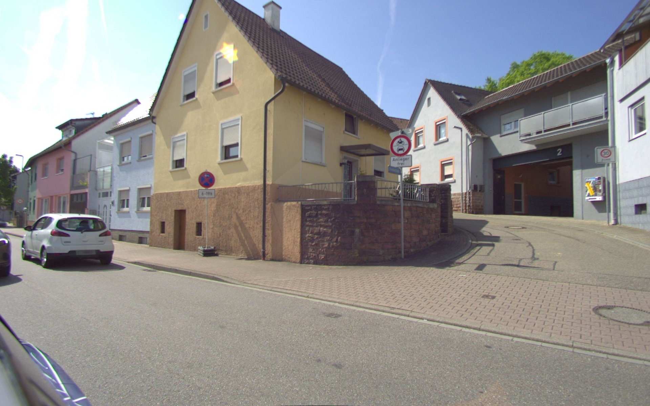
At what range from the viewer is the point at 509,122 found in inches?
761

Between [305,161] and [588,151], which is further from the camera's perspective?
[588,151]

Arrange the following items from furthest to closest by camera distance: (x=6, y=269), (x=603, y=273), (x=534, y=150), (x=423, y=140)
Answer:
(x=423, y=140) → (x=534, y=150) → (x=6, y=269) → (x=603, y=273)

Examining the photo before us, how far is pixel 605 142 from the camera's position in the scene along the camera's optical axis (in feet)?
48.0

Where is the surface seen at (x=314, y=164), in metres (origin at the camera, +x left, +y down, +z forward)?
(0.20, -1.31, 12.14)

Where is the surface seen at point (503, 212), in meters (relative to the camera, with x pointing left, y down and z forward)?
(-11.26, 0.62, 20.69)

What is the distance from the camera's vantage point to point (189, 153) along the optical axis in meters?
13.7

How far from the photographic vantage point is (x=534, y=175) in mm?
22214

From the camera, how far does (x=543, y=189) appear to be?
22.5m

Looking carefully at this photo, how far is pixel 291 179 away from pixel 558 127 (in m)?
13.0

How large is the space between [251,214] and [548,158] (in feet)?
50.9

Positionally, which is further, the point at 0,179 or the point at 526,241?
the point at 0,179

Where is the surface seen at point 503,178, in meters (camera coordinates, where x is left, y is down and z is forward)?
(-11.35, -1.40, 20.84)

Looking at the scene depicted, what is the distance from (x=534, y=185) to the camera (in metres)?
22.1

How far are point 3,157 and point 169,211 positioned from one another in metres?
42.8

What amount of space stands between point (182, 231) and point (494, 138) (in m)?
18.0

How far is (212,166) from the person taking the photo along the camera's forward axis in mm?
12465

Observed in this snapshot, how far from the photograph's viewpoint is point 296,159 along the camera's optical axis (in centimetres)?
1139

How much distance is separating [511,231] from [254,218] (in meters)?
9.40

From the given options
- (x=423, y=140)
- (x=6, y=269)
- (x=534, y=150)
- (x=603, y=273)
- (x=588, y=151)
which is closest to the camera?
(x=603, y=273)

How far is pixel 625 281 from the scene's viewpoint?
241 inches

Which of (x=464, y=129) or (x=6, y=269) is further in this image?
(x=464, y=129)

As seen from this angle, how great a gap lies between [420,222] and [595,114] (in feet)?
35.0
